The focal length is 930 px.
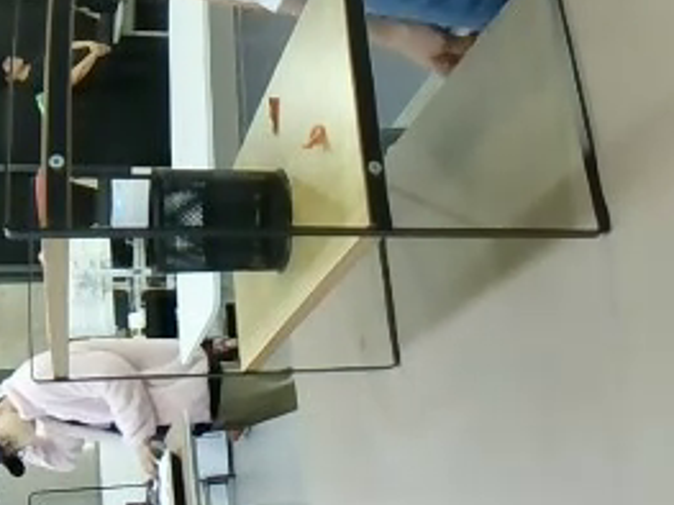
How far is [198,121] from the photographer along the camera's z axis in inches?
88.01

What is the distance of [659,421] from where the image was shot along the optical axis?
0.514m

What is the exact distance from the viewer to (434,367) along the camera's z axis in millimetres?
838

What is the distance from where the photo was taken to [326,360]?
1.169 metres

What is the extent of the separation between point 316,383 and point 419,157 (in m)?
0.439

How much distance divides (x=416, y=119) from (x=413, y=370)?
243mm

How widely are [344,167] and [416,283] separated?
1.105 ft

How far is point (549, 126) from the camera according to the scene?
2.086 feet

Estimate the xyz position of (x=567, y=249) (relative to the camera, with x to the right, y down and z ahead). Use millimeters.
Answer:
(157, -2, 616)

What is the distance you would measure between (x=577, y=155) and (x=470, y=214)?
173mm

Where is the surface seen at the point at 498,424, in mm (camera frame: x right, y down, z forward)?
(127, 136, 713)

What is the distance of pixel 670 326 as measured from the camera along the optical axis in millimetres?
504

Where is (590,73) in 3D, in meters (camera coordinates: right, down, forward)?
(0.166, -0.120, 0.584)

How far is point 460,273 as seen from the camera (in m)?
0.780

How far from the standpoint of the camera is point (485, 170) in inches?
28.96

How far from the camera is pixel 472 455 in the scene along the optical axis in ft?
2.495
